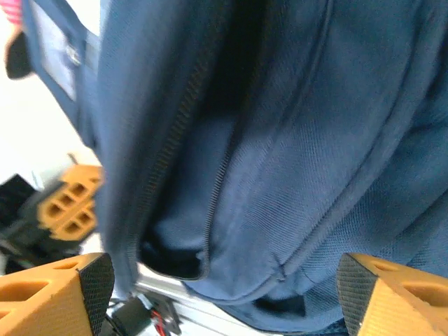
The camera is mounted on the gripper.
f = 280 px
Quick sanity check: the spot at pixel 113,198 more than 5.3 centimeters out from the camera? Return a boolean. true
Which is the more faraway one, the spot at pixel 38,99 or the spot at pixel 120,310? Answer in a sentence. That's the spot at pixel 38,99.
does the spot at pixel 12,94 exceed 200 centimeters in distance from the camera
Return a boolean. false
